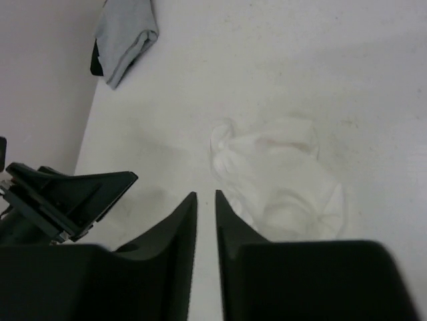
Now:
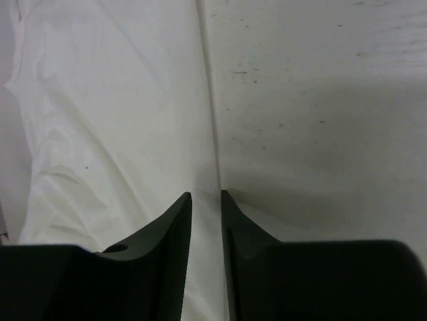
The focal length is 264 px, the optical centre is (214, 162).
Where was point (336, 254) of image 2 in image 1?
on the gripper
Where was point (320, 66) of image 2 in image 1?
[394, 117]
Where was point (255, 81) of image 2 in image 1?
[355, 123]
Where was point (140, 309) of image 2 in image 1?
on the gripper
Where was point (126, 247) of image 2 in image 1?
on the gripper
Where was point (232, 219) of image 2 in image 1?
on the gripper
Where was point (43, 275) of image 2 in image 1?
on the gripper
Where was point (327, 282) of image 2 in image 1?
on the gripper
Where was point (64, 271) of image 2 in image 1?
on the gripper
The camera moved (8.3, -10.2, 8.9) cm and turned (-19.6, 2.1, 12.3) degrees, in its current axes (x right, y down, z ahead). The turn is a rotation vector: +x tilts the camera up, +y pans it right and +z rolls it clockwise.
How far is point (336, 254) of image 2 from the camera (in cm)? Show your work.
In image 1: it moves with the camera, so can't triangulate
Estimated depth ≈ 3.2 cm
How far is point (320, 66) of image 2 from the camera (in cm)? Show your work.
In image 1: (394, 117)
Lens distortion: small
With the camera's turn undone = (394, 117) rotated by (19.6, -2.1, -12.3) degrees = (381, -27)
Shift in y = -27 − 66 = -93 px
Pixels from centre = -27 − 162 = -189 px
Depth = (focal length × move down − pixels from centre × move ahead) / shift = (264 × (-10.2) − (-189) × 8.9) / (-93) = (-2692.8 − (-1682.1)) / (-93) = -1010.7 / (-93) = 10.9 cm
